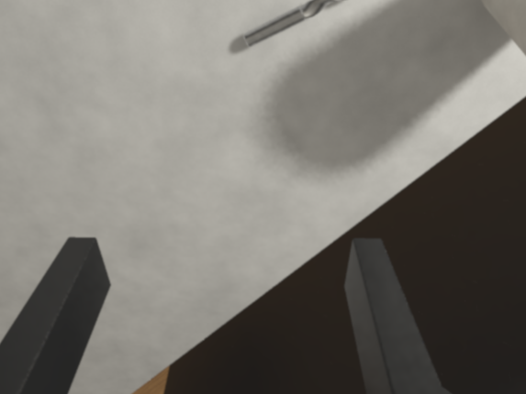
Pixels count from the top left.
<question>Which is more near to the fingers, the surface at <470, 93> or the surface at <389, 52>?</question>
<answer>the surface at <389, 52></answer>
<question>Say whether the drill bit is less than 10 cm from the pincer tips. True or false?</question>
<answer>false</answer>
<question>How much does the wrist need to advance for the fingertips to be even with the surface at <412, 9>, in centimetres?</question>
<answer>about 21.7 cm</answer>
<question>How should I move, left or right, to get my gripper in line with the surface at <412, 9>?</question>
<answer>right</answer>
